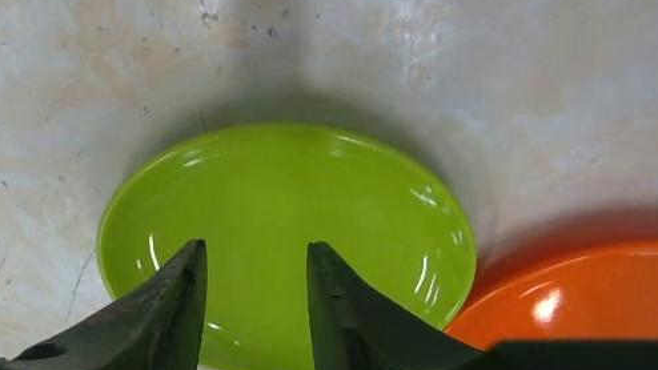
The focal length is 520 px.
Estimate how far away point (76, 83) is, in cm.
18.1
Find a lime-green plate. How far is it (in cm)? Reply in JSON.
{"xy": [261, 192], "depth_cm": 20.1}
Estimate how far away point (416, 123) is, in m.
0.184
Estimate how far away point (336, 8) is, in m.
0.160
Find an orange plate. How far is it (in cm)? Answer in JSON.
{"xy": [625, 292], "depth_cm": 22.3}
